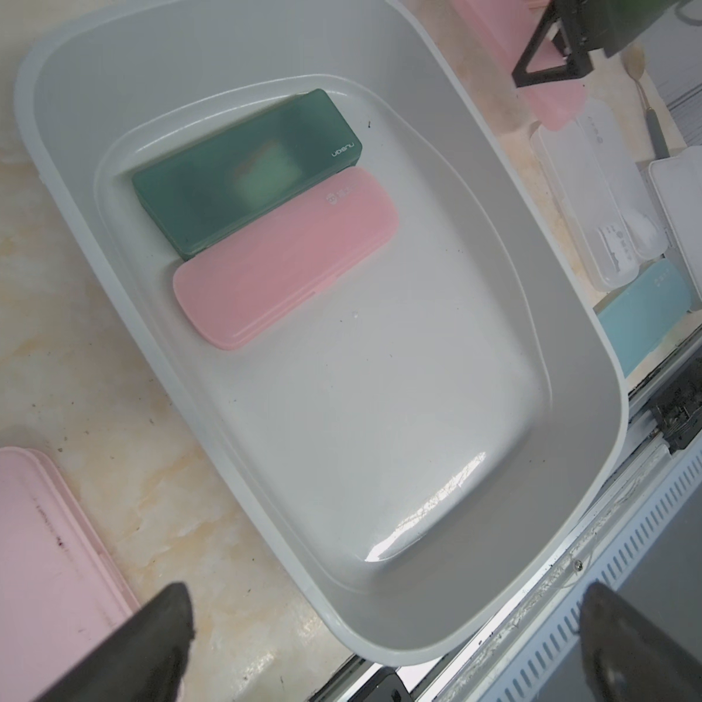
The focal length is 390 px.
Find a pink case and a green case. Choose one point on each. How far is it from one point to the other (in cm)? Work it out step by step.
Pink case: at (249, 279), depth ≈ 31.9 cm
Green case: at (214, 186), depth ≈ 31.8 cm
Difference in the image plane ≈ 7.6 cm
Depth difference = 31.9 - 31.8 = 0.1 cm
Total distance = √(difference in the image plane² + depth difference²) = √(7.6² + 0.1²) = 7.6 cm
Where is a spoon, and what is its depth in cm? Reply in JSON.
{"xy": [654, 135], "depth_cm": 56.8}
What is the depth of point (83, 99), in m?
0.266
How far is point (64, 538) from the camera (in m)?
0.247
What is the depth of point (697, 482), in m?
0.477
